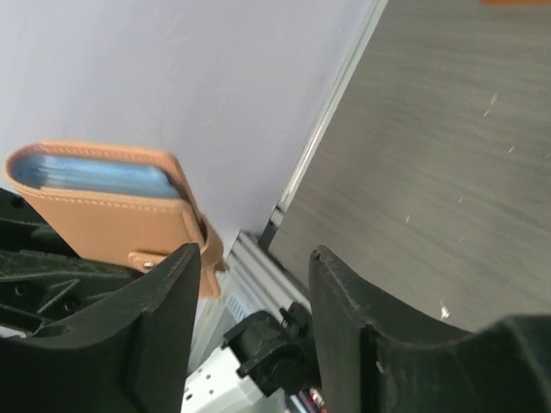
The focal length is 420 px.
### Pixel column 415, row 142 or pixel column 74, row 350, which one's closer?
Pixel column 74, row 350 is closer.

### If I drew a straight line from pixel column 191, row 282 to pixel column 415, row 142, how long would it be in millimetres?
Around 475 mm.

### what's the real distance pixel column 218, row 111 to pixel column 74, row 350
Use millimetres.
659 mm

### I want to know how far pixel column 189, row 149 is from the camera. Use millimetres.
Roughly 686 mm from the viewpoint.

